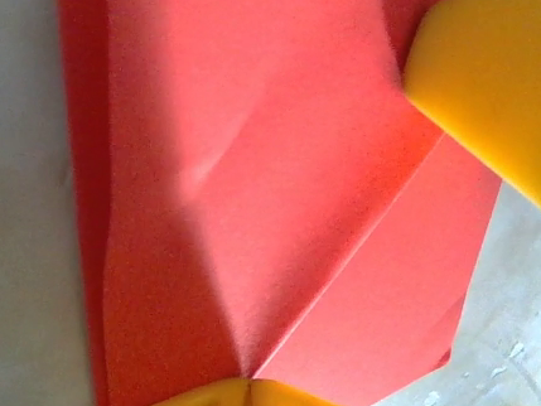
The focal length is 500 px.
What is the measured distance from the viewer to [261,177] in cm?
7.4

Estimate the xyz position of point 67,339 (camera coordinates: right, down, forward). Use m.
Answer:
(-0.027, 0.018, 0.064)

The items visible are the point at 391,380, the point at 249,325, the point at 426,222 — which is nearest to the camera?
the point at 249,325

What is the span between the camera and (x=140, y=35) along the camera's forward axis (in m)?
0.055

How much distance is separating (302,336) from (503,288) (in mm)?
79

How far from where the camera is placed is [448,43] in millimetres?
74

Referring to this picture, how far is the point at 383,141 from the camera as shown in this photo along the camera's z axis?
0.087 meters

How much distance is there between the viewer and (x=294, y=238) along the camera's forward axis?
0.274 feet

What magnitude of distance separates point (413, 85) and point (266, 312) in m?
0.045

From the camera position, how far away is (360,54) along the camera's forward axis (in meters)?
0.076

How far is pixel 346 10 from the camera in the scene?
0.071m

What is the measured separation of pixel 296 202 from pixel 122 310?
32 mm

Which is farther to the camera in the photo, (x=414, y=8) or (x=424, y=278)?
(x=424, y=278)

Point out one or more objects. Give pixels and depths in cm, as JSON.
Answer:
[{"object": "paper", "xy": [262, 168], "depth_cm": 7.3}]

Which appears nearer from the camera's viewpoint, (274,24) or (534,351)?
(274,24)

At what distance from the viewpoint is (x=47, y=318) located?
61mm

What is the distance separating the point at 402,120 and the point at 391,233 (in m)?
0.024

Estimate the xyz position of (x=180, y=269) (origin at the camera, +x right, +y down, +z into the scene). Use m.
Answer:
(-0.013, 0.010, 0.071)
